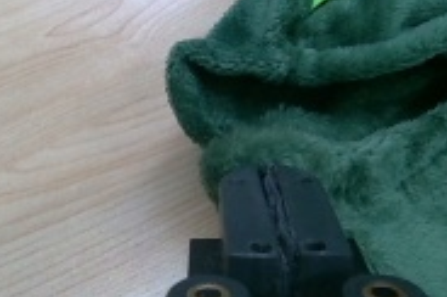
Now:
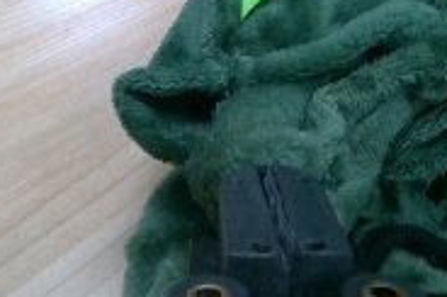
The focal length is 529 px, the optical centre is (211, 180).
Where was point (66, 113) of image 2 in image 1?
hidden
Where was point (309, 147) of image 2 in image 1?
moved
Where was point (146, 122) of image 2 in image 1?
moved
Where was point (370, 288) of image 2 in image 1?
on the gripper
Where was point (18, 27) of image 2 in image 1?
hidden
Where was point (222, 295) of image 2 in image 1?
on the gripper
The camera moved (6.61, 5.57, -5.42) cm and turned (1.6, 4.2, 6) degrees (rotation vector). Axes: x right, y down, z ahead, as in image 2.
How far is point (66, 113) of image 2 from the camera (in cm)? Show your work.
Same point in image 1: hidden, so can't triangulate
Estimated depth ≈ 22.9 cm
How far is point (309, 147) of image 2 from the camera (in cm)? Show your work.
Same point in image 1: it moved, so can't triangulate
Estimated depth ≈ 11.1 cm
